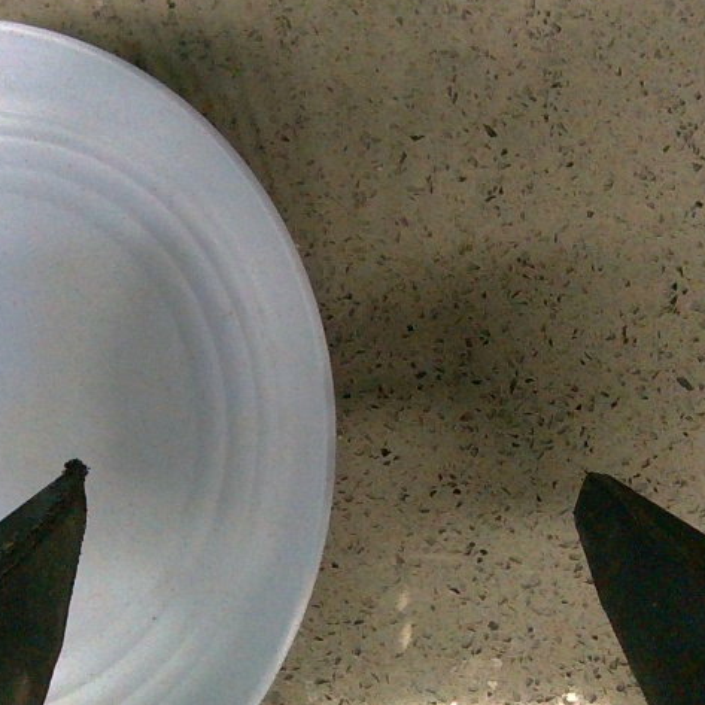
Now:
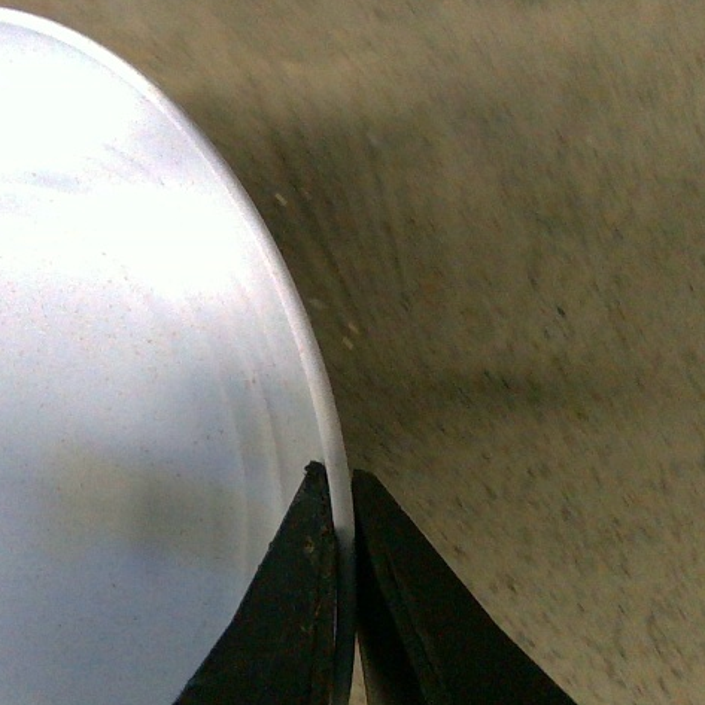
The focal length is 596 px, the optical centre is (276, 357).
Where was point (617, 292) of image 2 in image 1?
[544, 112]
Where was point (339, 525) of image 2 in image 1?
on the gripper
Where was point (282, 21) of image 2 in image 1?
out of view
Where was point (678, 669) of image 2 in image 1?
hidden
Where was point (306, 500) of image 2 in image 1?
on the gripper
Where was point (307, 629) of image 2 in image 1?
on the gripper
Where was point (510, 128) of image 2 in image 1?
out of view
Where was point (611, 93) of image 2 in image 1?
out of view
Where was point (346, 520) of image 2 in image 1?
on the gripper
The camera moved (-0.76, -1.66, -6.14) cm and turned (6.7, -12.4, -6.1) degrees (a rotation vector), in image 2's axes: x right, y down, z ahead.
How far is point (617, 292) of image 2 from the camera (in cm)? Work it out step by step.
In image 1: (544, 112)
Lens distortion: small
With the camera's turn undone = (544, 112) rotated by (-6.7, 12.4, 6.1) degrees = (728, 202)
Disparity in x = 728 − 617 = 111 px
Pixels from centre = 728 − 276 = 452 px
Depth = (focal length × move right − pixels from centre × move ahead) ÷ disparity = (596 × (-0.76) − 452 × (-6.14)) ÷ 111 = (-452.96 − (-2775.28)) ÷ 111 = 2322.32 ÷ 111 = 20.9 cm
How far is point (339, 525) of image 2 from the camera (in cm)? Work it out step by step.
In image 1: it moves with the camera, so can't triangulate
Depth ≈ 8.4 cm
